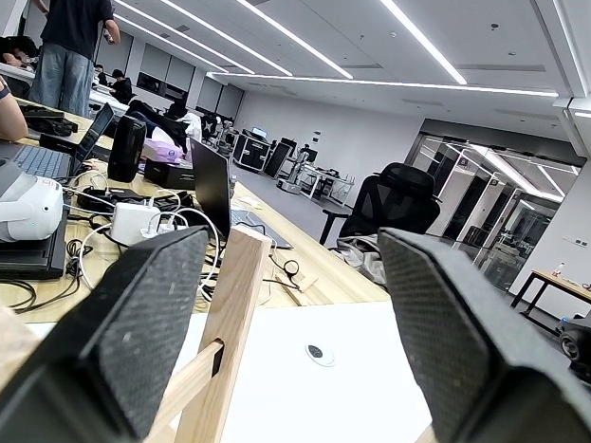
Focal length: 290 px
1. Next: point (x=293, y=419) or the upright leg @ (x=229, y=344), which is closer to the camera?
the upright leg @ (x=229, y=344)
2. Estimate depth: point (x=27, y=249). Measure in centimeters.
43 centimeters
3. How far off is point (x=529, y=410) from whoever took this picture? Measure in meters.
0.05 meters
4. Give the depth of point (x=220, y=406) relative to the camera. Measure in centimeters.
16 centimeters
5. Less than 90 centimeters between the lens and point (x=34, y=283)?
yes
